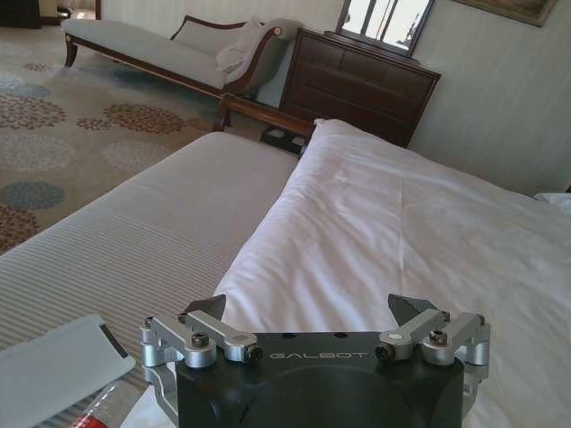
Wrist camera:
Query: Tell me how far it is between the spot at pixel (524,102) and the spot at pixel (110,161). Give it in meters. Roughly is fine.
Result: 3.2
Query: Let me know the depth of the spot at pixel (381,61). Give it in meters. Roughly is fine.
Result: 2.7
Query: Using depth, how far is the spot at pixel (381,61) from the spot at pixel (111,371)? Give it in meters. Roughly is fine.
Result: 2.8
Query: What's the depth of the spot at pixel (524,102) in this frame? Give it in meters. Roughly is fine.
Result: 3.0
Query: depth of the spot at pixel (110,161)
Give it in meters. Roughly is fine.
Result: 2.0
